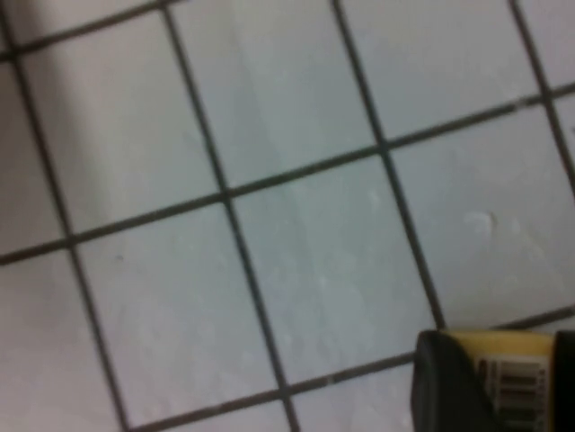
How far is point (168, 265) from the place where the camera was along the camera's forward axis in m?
0.149

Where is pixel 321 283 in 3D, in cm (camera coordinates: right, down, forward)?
(1.1, 1.7, 14.9)

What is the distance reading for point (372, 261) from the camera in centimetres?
14.9

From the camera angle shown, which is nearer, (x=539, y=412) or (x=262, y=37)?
(x=539, y=412)

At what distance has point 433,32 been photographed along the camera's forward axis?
14.9 centimetres

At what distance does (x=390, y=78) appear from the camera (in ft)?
0.490

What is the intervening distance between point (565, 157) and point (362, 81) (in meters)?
0.059

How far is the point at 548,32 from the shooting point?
0.489 feet

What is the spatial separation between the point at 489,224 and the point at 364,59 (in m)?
0.057

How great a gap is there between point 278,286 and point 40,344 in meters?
0.067

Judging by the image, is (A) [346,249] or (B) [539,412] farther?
(A) [346,249]

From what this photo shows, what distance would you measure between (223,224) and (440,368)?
0.240 ft

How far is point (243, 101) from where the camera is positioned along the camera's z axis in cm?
15.0

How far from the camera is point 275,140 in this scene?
149mm

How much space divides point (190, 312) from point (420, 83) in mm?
89

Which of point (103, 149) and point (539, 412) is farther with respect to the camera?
point (103, 149)

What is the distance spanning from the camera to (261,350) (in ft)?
0.489

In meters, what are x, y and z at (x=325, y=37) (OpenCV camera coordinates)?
(0.013, -0.051, 0.149)

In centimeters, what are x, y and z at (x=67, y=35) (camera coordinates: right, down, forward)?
(-5.8, -5.1, 15.0)

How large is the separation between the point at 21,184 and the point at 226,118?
2.33 inches

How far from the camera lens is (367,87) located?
0.490 feet
